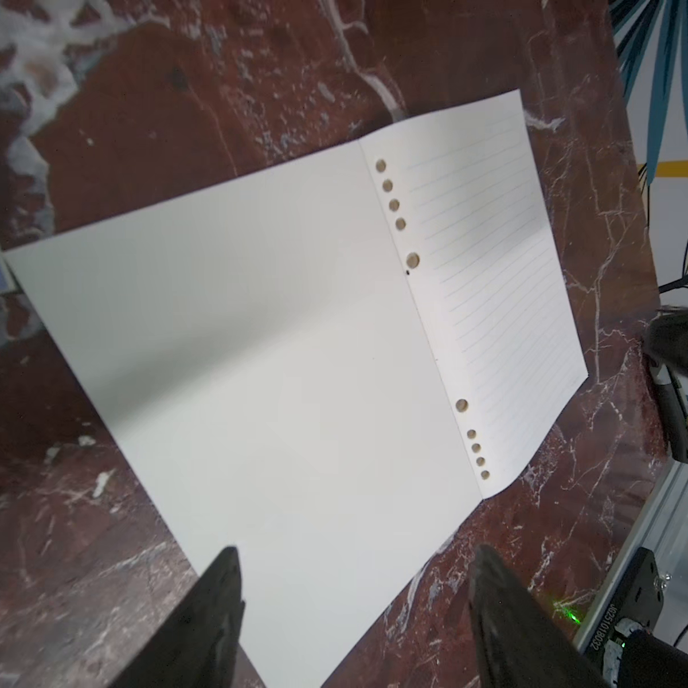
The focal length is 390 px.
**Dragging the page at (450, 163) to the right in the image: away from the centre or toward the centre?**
away from the centre

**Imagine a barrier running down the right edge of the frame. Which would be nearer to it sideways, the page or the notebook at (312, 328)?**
the page

